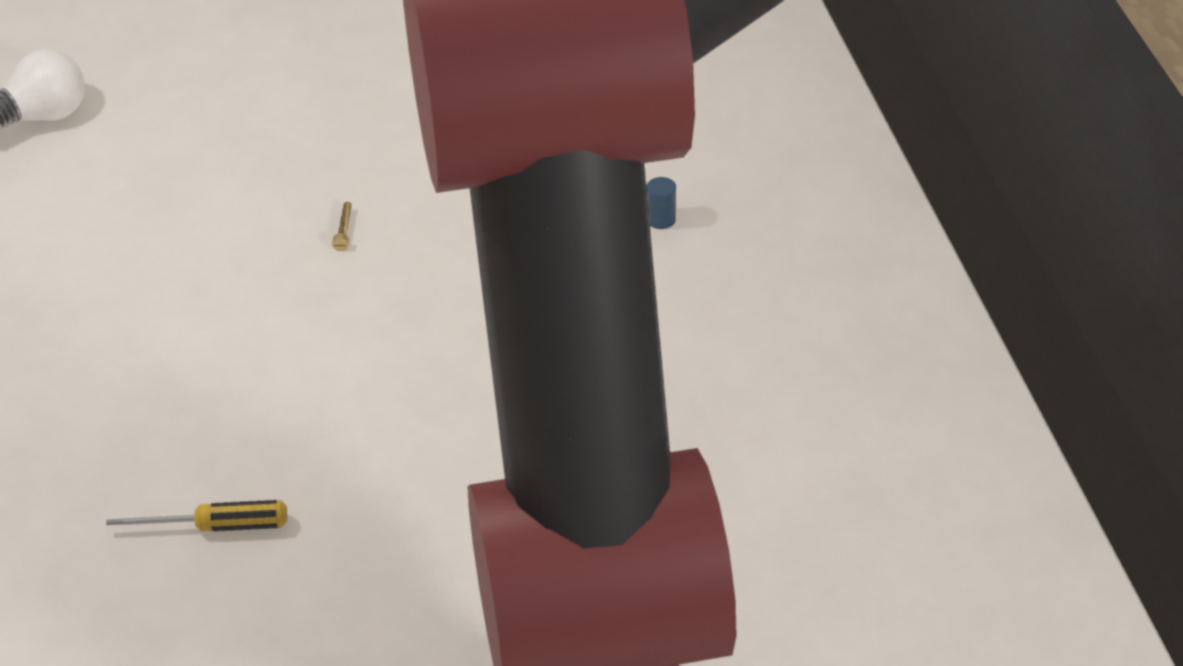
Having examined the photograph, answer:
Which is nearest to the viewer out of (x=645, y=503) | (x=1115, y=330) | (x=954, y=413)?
(x=645, y=503)

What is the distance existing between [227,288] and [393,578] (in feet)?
0.90

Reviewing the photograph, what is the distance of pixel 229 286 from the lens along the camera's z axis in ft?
4.62

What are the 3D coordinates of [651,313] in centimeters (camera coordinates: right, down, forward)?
(2.6, -0.8, 93.7)

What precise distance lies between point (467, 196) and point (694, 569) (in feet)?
1.85

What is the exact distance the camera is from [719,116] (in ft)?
5.00

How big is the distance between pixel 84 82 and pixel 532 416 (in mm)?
712

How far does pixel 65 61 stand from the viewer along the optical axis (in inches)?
59.42

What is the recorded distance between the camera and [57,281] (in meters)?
1.42

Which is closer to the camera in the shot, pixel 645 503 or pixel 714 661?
pixel 645 503

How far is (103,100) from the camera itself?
1549mm

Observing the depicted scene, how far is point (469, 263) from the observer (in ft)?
4.66

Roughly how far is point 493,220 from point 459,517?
0.39 m

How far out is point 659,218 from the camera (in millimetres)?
1433

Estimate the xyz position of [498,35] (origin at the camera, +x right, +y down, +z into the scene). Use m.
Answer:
(-0.038, -0.119, 0.856)

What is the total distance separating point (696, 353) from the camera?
1357 millimetres

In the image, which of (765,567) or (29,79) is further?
(29,79)

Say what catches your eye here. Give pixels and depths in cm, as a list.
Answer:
- cylinder (662, 202): 142.2 cm
- screwdriver (224, 516): 124.8 cm
